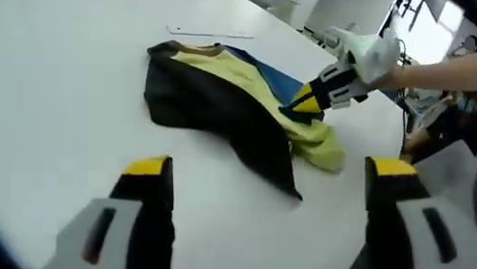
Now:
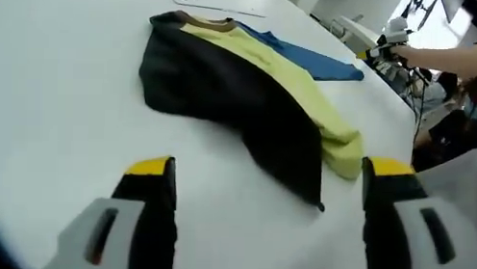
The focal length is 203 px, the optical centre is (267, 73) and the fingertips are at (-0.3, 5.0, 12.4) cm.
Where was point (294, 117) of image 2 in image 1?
[268, 124]
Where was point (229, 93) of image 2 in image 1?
[216, 108]
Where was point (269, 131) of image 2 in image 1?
[251, 137]
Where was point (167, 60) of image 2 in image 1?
[164, 84]
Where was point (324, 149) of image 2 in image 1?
[303, 149]
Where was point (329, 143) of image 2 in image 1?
[306, 143]
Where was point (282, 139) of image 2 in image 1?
[261, 142]
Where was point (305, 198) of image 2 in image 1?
[287, 191]
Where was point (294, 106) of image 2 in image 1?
[268, 116]
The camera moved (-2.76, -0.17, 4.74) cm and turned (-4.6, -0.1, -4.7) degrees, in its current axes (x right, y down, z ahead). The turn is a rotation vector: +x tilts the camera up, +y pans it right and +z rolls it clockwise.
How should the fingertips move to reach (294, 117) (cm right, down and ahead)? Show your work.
In image 1: (268, 124)
Lens distortion: small
Without the rotation = (268, 124) rotated by (4.6, 0.1, 4.7) degrees = (265, 107)
Parallax in x = 265 - 294 = -29 px
Pixels from centre = 265 - 267 = -2 px
Depth = (focal length * move right - pixels from centre * move ahead) / parallax = (203 * (-2.76) - (-2) * 4.74) / (-29) = (-560.28 - (-9.48)) / (-29) = -550.8 / (-29) = 19.0 cm
Right of the camera = (x - centre x) * depth / focal length = (294 - 267) * 19.0 / 203 = 2.5 cm
Down from the camera = (y - centre y) * depth / focal length = (117 - 73) * 19.0 / 203 = 4.1 cm
From the fingertips = (right, down, depth) - fingertips = (2.5, 4.1, 19.0) - (-0.3, 5.0, 12.4) = (2.8, -0.9, 6.6) cm
Between the fingers? no
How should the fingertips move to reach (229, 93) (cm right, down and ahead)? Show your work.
In image 1: (216, 108)
Lens distortion: too large to triangulate
Depth ~ 20.0 cm
Right of the camera = (x - centre x) * depth / focal length = (229 - 267) * 20.0 / 203 = -3.7 cm
Down from the camera = (y - centre y) * depth / focal length = (93 - 73) * 20.0 / 203 = 2.0 cm
From the fingertips = (right, down, depth) - fingertips = (-3.7, 2.0, 20.0) - (-0.3, 5.0, 12.4) = (-3.4, -3.0, 7.6) cm
Between the fingers? no
